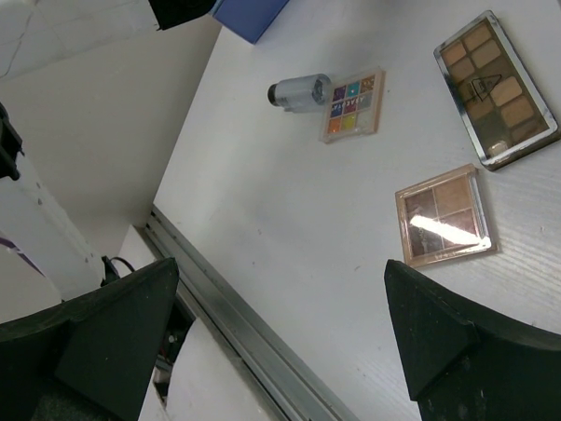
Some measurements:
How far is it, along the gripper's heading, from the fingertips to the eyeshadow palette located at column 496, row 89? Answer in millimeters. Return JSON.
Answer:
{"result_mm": 174}
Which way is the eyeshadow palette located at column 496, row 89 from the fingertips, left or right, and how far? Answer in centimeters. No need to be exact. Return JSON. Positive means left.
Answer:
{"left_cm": -16}
